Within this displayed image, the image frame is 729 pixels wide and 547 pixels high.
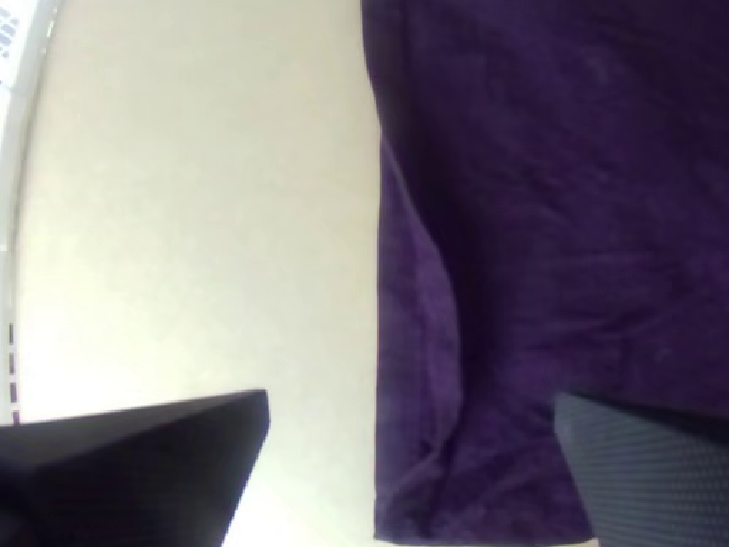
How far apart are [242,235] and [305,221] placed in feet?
0.105

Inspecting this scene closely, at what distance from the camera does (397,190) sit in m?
0.214

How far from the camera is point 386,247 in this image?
0.216 meters

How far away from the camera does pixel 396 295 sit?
0.213m

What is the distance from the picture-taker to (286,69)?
9.18 inches

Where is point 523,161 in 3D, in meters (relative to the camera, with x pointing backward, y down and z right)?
(-0.205, -0.050, 0.069)

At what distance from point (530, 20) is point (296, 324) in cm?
18.5

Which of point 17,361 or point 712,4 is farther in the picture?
point 17,361

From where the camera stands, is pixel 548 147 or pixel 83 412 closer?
pixel 548 147

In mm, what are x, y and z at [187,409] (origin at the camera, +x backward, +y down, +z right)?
(-81, 24, -32)

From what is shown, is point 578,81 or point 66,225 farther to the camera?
point 66,225

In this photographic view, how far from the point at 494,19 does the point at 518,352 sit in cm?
15.9

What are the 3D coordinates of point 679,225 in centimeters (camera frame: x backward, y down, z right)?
(-18.8, -2.2, 14.2)

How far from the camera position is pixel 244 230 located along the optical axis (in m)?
0.230

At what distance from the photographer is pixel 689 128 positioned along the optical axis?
0.190 m

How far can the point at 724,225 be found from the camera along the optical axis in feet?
0.601

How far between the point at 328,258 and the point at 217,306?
6.0cm

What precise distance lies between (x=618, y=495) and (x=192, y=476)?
3.05 inches

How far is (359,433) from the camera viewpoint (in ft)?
0.704

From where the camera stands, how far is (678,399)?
0.181 m

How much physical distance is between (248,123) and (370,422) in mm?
156
